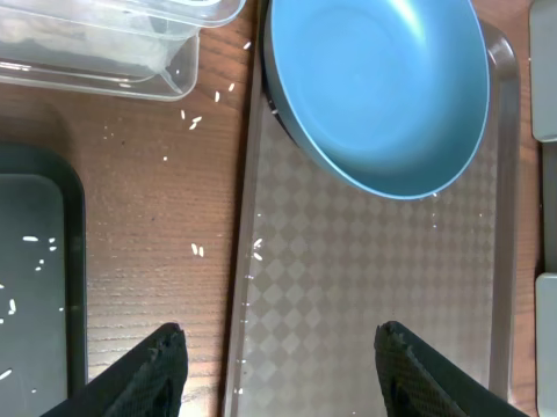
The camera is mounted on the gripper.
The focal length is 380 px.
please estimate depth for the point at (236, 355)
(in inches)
9.9
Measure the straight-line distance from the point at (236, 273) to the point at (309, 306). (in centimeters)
6.6
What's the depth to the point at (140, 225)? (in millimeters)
230
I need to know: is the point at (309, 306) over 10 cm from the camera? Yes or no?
Yes
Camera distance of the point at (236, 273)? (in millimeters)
253
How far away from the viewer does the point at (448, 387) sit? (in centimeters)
6.1
